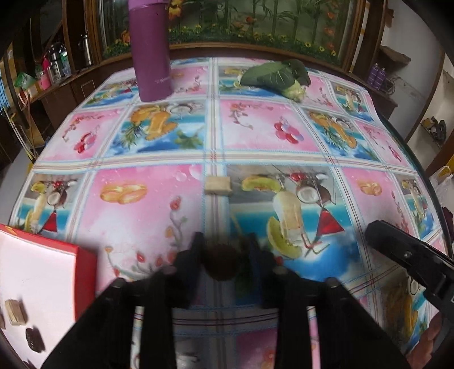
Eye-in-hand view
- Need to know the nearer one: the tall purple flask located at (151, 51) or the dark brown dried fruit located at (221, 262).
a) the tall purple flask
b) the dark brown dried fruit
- b)
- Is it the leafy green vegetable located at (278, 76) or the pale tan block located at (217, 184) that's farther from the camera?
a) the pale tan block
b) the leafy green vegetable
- b)
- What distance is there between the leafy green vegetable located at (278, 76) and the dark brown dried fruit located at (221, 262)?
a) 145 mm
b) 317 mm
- b)
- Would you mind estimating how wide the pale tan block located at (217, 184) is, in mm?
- 21 mm
